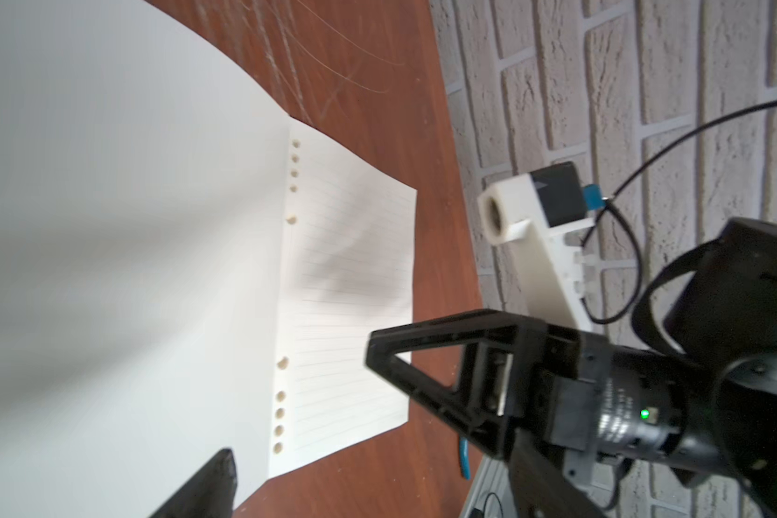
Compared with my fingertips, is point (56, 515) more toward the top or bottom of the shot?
Bottom
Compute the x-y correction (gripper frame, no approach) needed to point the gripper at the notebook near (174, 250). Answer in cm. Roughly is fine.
Left: 10cm, up: 3cm
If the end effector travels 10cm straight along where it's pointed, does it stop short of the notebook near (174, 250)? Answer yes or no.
No
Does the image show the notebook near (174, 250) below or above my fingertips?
Above
